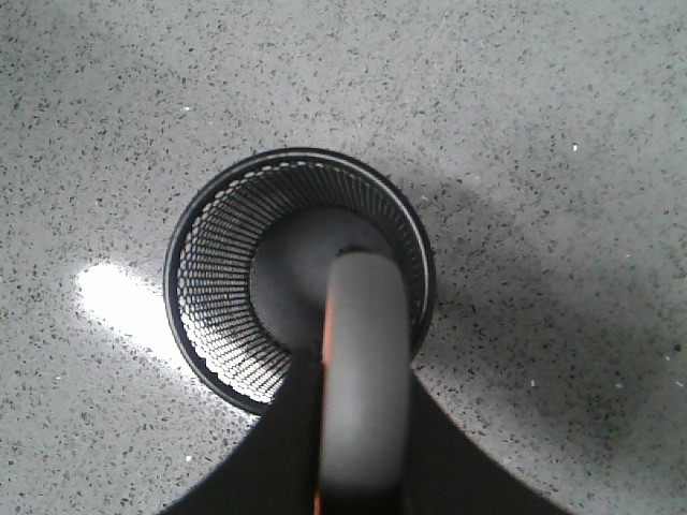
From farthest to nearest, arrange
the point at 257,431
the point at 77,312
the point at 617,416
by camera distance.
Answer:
the point at 77,312
the point at 617,416
the point at 257,431

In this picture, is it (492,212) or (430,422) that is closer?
(430,422)

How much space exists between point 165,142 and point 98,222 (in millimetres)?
55

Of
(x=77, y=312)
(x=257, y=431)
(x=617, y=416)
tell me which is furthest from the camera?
(x=77, y=312)

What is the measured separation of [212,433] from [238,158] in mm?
141

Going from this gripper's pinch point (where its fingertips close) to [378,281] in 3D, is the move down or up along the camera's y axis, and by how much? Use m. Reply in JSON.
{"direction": "up", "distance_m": 0.026}

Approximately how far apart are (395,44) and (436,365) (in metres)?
0.168

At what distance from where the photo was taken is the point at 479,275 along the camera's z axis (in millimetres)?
265

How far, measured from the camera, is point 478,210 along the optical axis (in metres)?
0.268

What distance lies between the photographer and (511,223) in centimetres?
26.6

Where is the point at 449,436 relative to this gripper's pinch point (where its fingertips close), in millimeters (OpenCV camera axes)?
(14, -4, -39)

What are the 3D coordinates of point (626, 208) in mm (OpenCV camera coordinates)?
(139, -19, 264)

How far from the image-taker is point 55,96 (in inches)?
11.31

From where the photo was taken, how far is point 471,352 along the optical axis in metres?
0.261

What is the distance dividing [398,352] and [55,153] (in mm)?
274

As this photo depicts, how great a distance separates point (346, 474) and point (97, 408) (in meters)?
0.244

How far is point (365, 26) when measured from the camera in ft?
0.922

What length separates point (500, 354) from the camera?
26.0cm

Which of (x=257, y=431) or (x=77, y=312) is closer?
(x=257, y=431)

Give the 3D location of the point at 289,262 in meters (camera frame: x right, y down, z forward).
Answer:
(-0.029, 0.008, 0.263)

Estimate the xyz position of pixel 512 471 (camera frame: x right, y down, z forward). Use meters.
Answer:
(0.079, 0.108, 0.254)

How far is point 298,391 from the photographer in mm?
94

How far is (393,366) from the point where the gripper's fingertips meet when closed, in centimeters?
4.7

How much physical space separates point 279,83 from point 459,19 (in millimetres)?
101

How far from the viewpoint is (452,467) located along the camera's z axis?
0.070 meters

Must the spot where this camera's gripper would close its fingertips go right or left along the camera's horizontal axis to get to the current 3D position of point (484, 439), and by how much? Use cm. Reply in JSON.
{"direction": "right", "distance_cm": 6.6}
